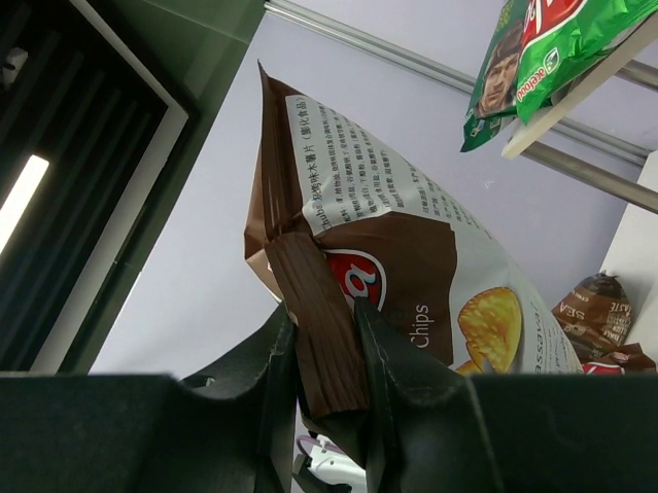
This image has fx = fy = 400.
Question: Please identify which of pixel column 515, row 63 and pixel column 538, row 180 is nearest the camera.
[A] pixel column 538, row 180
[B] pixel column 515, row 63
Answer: B

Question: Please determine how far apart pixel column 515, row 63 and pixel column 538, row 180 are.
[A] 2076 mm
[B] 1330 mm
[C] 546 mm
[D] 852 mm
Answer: C

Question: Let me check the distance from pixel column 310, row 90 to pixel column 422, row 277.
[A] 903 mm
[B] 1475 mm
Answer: A

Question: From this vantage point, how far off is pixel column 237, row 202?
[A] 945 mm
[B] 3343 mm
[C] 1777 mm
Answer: A

